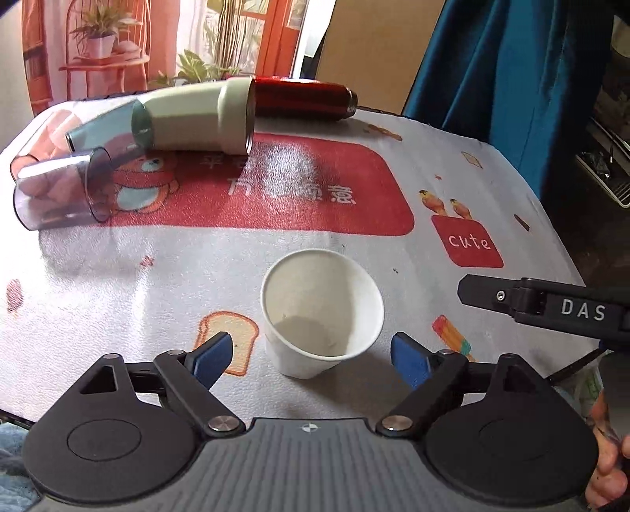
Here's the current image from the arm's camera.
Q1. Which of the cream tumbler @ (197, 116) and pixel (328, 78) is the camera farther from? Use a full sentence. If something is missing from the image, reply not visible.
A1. Of the cream tumbler @ (197, 116) and pixel (328, 78), the more remote from the camera is pixel (328, 78).

